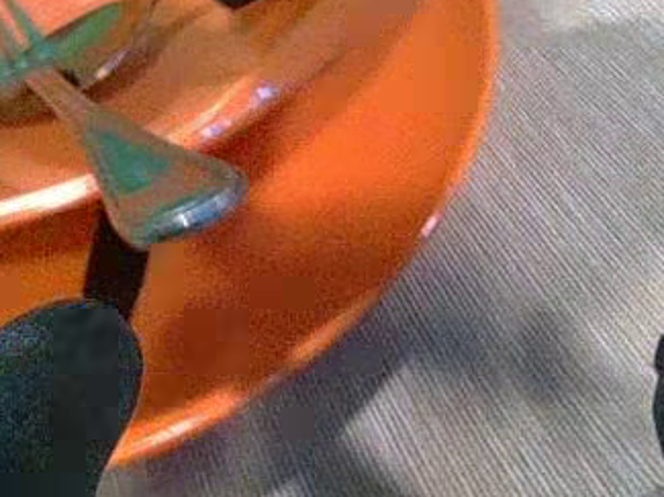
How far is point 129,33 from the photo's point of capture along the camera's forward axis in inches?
9.22

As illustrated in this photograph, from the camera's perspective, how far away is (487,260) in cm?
18.5

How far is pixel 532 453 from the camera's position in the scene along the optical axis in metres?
0.16

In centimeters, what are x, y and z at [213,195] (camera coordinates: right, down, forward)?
(-1.6, -0.7, 10.9)

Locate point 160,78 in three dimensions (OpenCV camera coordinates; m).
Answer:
(-0.045, -0.045, 0.221)

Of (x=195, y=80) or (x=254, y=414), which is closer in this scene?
(x=254, y=414)

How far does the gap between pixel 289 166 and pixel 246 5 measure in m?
0.05

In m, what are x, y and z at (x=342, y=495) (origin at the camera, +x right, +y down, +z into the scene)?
(0.002, 0.049, 0.164)

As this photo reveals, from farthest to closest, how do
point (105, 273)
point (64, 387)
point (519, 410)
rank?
1. point (105, 273)
2. point (519, 410)
3. point (64, 387)

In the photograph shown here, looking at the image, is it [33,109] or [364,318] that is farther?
[33,109]

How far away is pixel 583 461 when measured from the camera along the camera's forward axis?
0.517ft

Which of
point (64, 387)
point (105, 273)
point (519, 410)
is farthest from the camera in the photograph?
point (105, 273)

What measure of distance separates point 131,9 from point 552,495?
6.82 inches

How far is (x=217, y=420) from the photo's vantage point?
162 millimetres

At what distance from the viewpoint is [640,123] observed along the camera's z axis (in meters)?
0.20

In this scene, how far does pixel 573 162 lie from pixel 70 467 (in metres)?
0.15

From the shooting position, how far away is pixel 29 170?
20.5 cm

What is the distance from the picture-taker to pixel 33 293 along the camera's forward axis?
0.645ft

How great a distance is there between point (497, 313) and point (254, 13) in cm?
10.1

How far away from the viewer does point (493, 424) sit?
0.17m

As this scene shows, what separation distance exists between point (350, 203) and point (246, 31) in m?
0.06

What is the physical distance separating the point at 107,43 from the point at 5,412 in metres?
0.18

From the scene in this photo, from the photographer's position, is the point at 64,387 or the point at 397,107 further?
the point at 397,107
